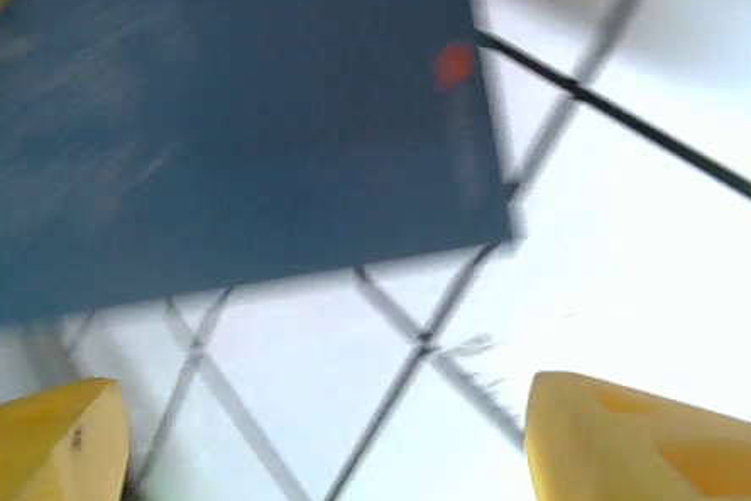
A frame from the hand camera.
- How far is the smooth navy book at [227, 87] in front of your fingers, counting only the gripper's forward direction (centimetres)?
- roughly 5.4 cm
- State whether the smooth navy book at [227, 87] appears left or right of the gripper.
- left
